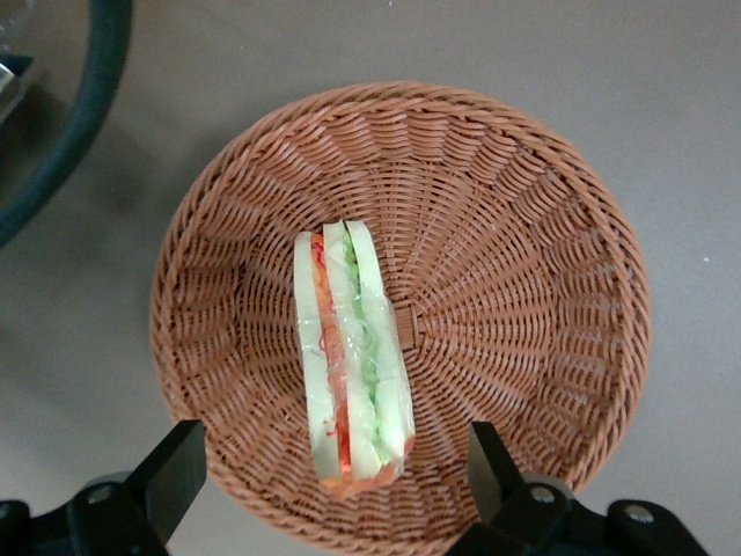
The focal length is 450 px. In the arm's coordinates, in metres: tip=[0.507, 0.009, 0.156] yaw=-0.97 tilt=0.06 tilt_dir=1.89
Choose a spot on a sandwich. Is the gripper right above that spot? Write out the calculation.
Sandwich: at (350, 352)
Going straight down, the gripper lands at: (354, 375)
Gap right in the picture ~ -0.002 m
Gap up in the picture ~ 0.008 m
Picture right, in the arm's axes = (cos(yaw), sin(yaw)) = (cos(-0.97), sin(-0.97)) = (0.565, -0.825)
Picture up, in the arm's axes = (-sin(yaw), cos(yaw)) = (0.825, 0.565)
Move = gap right * picture right + gap up * picture up = -0.002 * (0.565, -0.825) + 0.008 * (0.825, 0.565) = (0.005, 0.006) m
Target = tip + move = (0.507, 0.009) + (0.005, 0.006) = (0.512, 0.015) m
Distance to move = sqrt(0.005**2 + 0.006**2) = 0.008 m
Lined up (within 0.02 m)? 0.008 < 0.02, so yes
